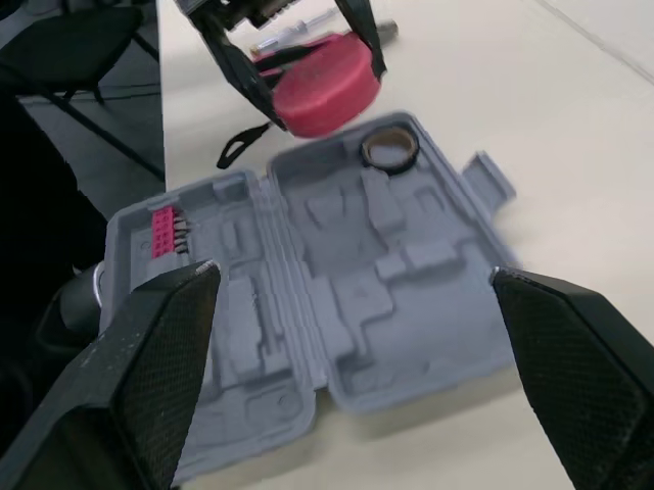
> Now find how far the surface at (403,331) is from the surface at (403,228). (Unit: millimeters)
around 68 millimeters
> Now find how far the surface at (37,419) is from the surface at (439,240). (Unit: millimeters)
around 216 millimeters
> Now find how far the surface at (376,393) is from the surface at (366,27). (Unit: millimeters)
around 184 millimeters
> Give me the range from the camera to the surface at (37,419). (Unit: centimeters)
around 5.3 centimeters
